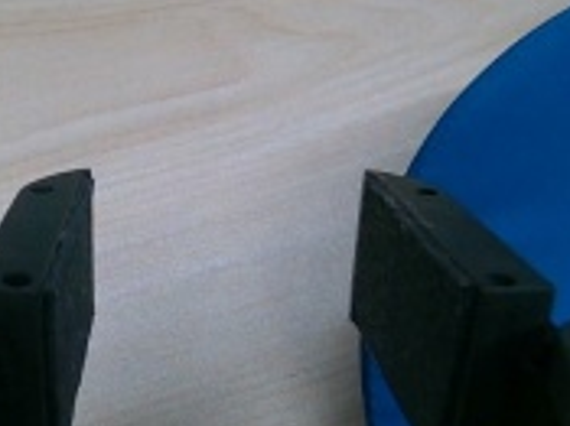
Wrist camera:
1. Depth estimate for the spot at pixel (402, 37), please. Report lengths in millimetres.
188 millimetres, roughly.
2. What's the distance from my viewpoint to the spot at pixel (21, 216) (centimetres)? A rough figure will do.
It's roughly 9 centimetres from the lens.
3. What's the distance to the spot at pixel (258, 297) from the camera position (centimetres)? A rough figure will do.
The camera is 15 centimetres from the spot at pixel (258, 297).
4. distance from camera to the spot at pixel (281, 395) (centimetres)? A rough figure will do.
14 centimetres or so.
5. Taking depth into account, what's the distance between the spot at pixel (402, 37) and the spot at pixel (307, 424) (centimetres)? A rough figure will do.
10 centimetres or so.
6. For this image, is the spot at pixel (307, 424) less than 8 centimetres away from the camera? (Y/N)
N
